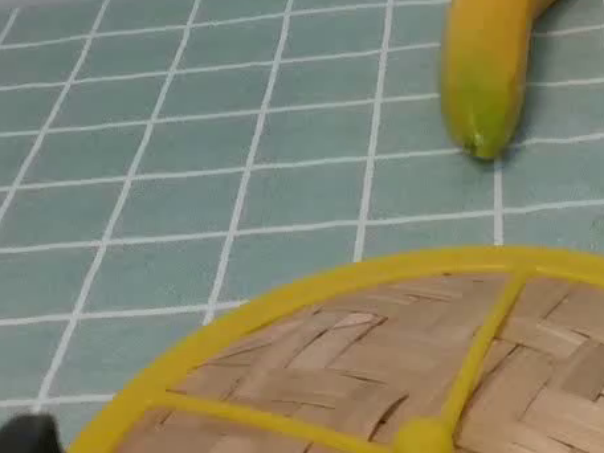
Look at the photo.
How far is pixel (220, 121) from me, looking through this camera, in millimetres? A rough figure will do.
About 453 millimeters
What is the distance between pixel (261, 419) and pixel (317, 301), measured point to point, in millimetres? A rough figure will do.
About 49 millimeters
distance from camera to pixel (261, 419), in millimetres? A rough figure will do.
About 306 millimeters
Estimate the distance from the camera to pixel (5, 191). [millimetres] A rough figure will do.
About 444 millimeters
Distance to pixel (394, 40) exceeds distance to pixel (317, 301) by how much, in millimetres? A rough figure will do.
About 131 millimeters
Work out how far pixel (190, 28) is from the camera's viewpoint. [millimetres] A rough figure will do.
About 516 millimeters
